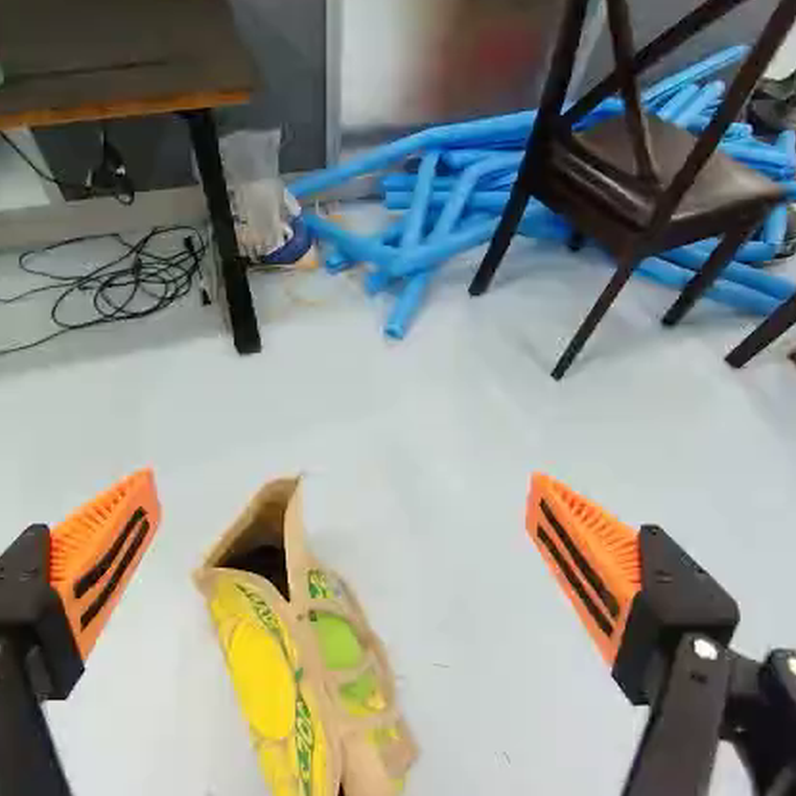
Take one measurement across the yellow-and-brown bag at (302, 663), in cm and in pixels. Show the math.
True size ≈ 24.8 cm
Edge pixels: (233, 687), (379, 638)
Size in the image = √((379 - 233)² + (687 - 638)²) = 154 px
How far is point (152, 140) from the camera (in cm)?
132.5
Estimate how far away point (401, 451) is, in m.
1.078
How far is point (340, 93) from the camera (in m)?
1.360
